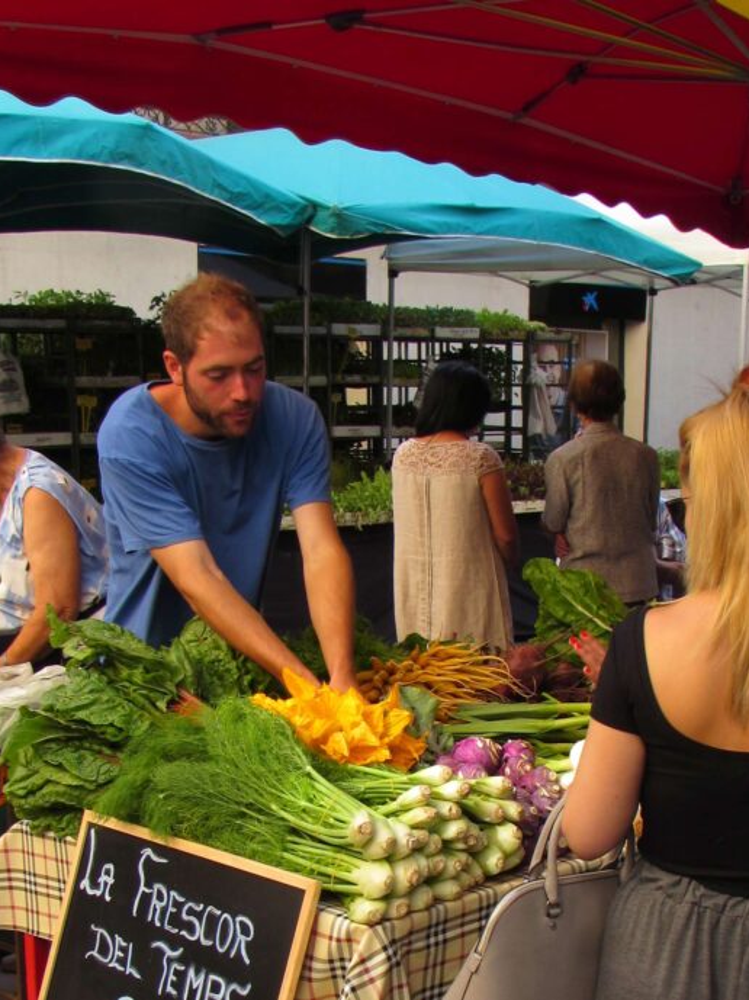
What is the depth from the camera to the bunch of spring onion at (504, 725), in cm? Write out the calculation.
Edge pixels: (443, 724), (586, 732)
Physical size parallel to the image plane ~ 36.4 cm
Size in pixels = sqrt((586 - 443)**2 + (732 - 724)**2) = 143 px
Focal length ~ 1220 px
Depth = focal length * physical size / size in pixels = 1220 * 36.4 / 143 = 310.5 cm
